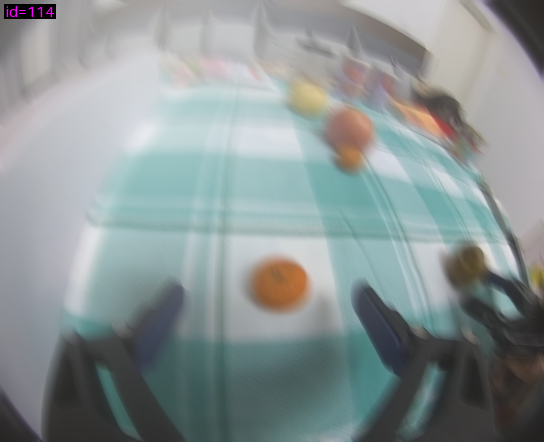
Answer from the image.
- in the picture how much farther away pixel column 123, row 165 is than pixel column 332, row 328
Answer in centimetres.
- about 5.7 centimetres
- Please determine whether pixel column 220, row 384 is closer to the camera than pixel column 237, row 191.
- yep
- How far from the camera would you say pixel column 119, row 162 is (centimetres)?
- about 18.0 centimetres
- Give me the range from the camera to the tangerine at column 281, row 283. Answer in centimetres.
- about 11.2 centimetres
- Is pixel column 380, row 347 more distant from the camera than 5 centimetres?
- yep
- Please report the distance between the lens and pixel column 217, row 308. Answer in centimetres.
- about 11.9 centimetres
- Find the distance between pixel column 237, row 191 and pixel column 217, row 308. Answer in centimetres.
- about 10.0 centimetres
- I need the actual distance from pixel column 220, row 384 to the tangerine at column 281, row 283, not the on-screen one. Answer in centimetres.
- about 7.1 centimetres
